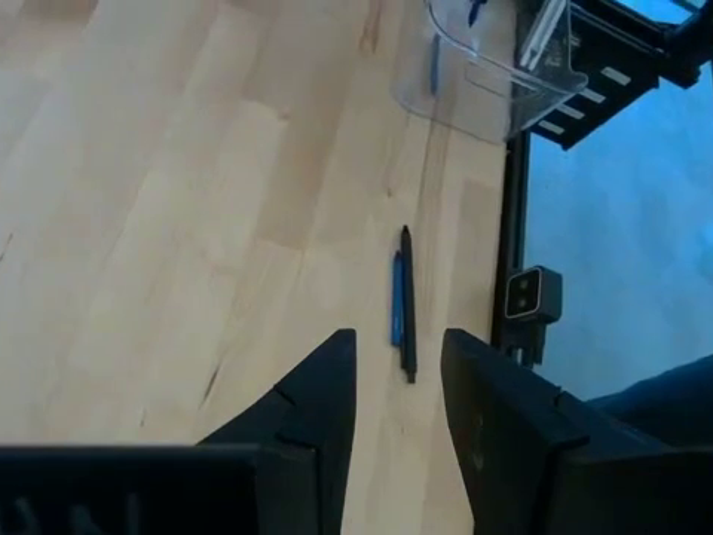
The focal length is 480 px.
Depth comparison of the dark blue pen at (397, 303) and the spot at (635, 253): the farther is the spot at (635, 253).
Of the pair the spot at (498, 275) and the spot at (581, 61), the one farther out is the spot at (581, 61).
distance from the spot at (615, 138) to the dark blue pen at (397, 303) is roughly 71.4 inches
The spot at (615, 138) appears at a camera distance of 73.4 inches.
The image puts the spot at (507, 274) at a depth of 18.7 inches.
